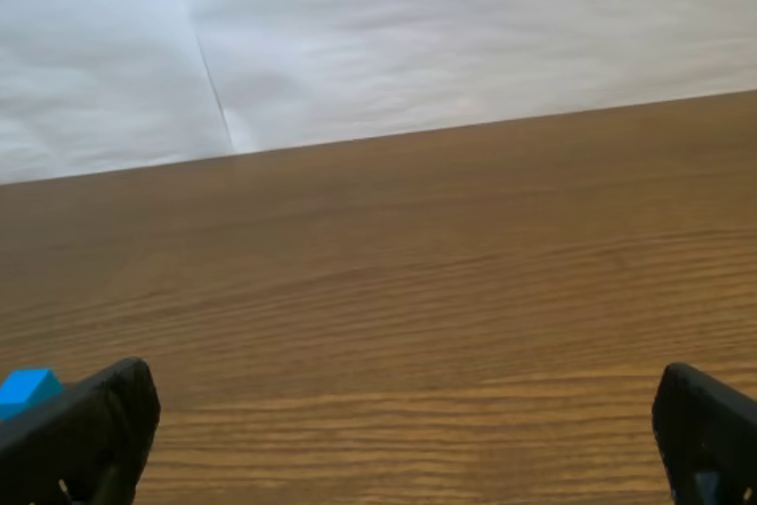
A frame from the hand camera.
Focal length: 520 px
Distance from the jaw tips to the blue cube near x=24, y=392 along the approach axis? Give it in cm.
15.4 cm
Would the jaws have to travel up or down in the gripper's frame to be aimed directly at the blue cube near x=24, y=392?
down
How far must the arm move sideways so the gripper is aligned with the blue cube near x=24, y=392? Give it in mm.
left 233 mm
